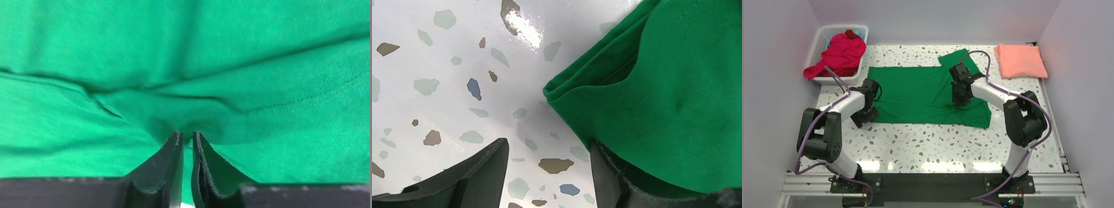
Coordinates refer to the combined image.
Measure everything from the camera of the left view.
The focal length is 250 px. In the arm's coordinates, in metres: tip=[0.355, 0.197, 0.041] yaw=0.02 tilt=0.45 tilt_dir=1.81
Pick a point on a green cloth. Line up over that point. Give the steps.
Green cloth: pixel (184, 25)
Going straight down, the gripper lands at: (190, 118)
Offset right in the picture ~ -0.004 m
Offset up in the picture ~ 0.060 m
Picture right, in the arm's axes = (cos(yaw), sin(yaw)) = (cos(0.02), sin(0.02)) = (1.000, 0.020)
Picture up, in the arm's axes = (-sin(yaw), cos(yaw)) = (-0.020, 1.000)
Move = offset right * picture right + offset up * picture up = -0.004 * (1.000, 0.020) + 0.060 * (-0.020, 1.000) = (-0.005, 0.060) m
Target = tip + move = (0.355, 0.197) + (-0.005, 0.060) = (0.350, 0.257) m
Distance to move = sqrt((-0.005)**2 + 0.060**2) = 0.060 m
Lined up before moving (within 0.02 m)? 0.060 >= 0.02, so no
